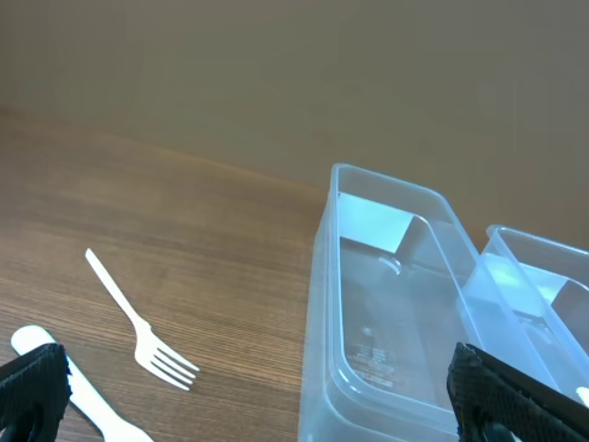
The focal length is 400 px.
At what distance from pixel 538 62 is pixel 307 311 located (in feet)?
1.50

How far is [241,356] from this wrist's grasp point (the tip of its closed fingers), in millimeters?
230

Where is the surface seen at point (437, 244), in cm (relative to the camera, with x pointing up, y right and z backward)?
(-2.7, 15.7, -45.6)

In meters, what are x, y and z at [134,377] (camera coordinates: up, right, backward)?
(-0.108, -0.111, -0.266)

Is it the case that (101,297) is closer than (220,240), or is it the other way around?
(101,297)

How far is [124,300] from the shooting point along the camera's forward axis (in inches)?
12.68

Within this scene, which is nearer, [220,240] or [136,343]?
[136,343]

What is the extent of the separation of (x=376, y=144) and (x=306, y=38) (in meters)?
0.18

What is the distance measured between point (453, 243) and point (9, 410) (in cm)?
42.3

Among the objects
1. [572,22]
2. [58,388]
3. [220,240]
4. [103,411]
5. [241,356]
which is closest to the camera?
[58,388]

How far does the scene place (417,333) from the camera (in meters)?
0.40

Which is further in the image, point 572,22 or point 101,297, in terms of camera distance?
point 572,22

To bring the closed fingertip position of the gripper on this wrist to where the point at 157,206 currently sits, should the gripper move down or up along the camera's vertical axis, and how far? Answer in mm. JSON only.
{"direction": "up", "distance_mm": 51}

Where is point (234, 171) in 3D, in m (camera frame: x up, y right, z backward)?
(0.076, -0.091, -0.602)

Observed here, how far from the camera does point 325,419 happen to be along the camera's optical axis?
0.718ft

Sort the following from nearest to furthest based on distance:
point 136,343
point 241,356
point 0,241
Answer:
point 136,343
point 241,356
point 0,241

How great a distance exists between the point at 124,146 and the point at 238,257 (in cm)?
28.4

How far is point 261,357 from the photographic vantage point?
1.035 ft

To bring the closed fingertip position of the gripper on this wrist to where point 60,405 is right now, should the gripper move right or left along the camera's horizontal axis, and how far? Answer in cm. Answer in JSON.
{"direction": "left", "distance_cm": 4.5}

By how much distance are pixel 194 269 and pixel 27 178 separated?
0.765ft

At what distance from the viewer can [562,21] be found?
52.6cm

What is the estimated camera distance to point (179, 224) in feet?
1.44

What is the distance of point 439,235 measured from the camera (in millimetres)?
455

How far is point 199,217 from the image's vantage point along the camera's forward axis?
464 mm

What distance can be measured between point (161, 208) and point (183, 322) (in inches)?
7.14

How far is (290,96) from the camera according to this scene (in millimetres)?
570

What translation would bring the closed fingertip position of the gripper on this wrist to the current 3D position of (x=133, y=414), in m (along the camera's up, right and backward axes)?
(-0.089, -0.094, -0.150)
